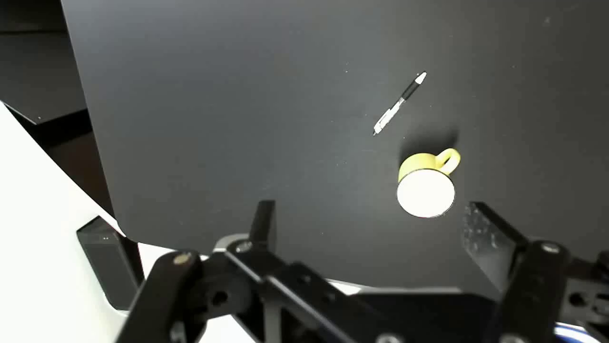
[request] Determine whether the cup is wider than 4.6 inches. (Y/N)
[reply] N
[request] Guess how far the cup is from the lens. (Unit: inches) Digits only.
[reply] 23
